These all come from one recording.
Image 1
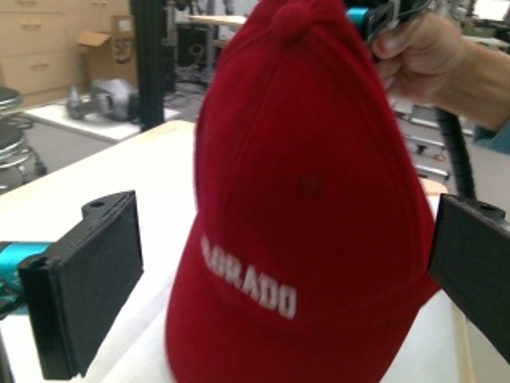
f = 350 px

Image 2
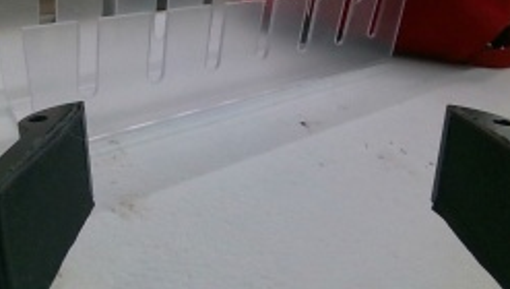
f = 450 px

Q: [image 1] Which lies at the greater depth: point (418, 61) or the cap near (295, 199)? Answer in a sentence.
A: Between point (418, 61) and the cap near (295, 199), the greater distance from the camera belongs to point (418, 61).
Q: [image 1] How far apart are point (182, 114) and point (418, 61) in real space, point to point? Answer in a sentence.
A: The distance of point (182, 114) from point (418, 61) is about 2.607 metres.
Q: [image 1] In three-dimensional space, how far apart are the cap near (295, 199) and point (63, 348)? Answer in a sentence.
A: The straight-line distance between the cap near (295, 199) and point (63, 348) is 0.087 metres.
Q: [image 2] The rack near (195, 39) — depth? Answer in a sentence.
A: In camera coordinates, the rack near (195, 39) has a depth of 0.246 metres.
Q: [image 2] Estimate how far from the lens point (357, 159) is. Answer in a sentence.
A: The distance between the lens and point (357, 159) is 0.249 metres.
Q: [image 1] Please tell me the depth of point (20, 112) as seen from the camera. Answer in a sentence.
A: Along the camera's viewing axis, point (20, 112) is 2.337 metres out.
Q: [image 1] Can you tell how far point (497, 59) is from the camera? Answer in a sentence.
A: The image puts point (497, 59) at a depth of 0.266 metres.
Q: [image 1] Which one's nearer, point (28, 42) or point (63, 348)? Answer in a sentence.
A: Of point (28, 42) and point (63, 348), the camera is closer to point (63, 348).
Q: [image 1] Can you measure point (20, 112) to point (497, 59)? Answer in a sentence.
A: Point (497, 59) lies at a distance from point (20, 112) of about 2.788 metres.
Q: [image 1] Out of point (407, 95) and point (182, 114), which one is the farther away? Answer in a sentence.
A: For point (407, 95) versus point (182, 114), the deeper object is point (182, 114).
